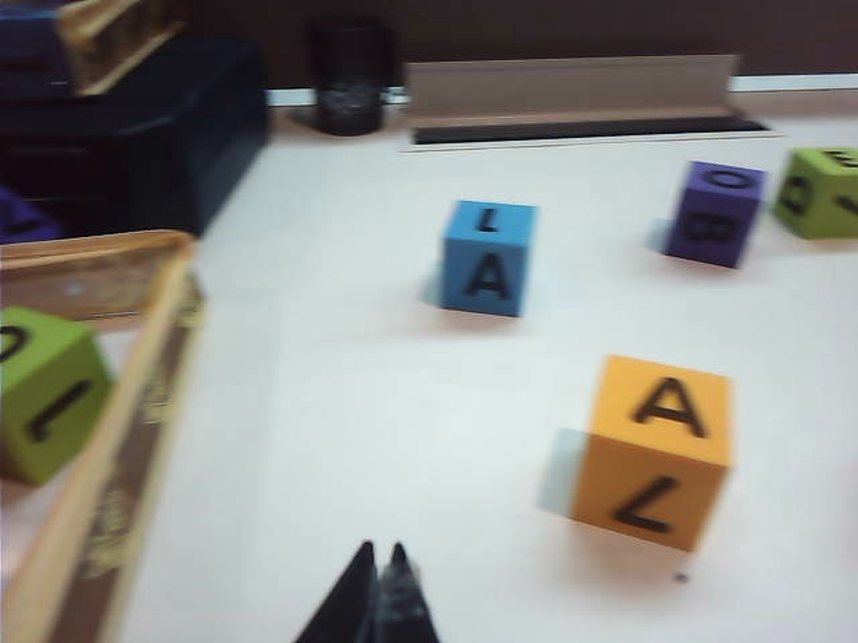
How far is the green block at 40,397 laterally from where the fingertips are?
1. right by 15.6 centimetres
2. left by 15.6 centimetres
2
How far forward, along the gripper's axis, is the wooden tray at 121,387 from the tips of the jaws?
1. 13.5 centimetres
2. 8.1 centimetres
3. 37.6 centimetres
4. 22.5 centimetres
1
What lateral offset do the fingertips have to make up to be aligned with the wooden tray at 121,387?
1. right by 11.9 centimetres
2. left by 11.9 centimetres
2
